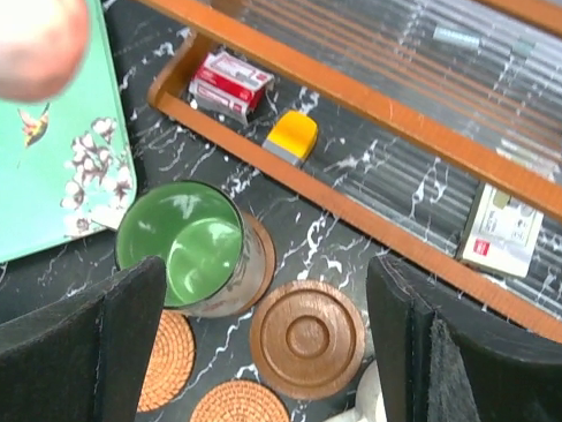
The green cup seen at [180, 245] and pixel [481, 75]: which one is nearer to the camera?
Pixel [481, 75] is the nearer one.
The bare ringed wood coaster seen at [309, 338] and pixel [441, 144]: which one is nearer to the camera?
Pixel [441, 144] is the nearer one.
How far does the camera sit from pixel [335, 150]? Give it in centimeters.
The depth is 47.9 cm.
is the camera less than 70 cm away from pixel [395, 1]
yes
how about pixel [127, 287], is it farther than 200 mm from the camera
no
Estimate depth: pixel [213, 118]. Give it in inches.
The camera is 19.8 in from pixel [213, 118].
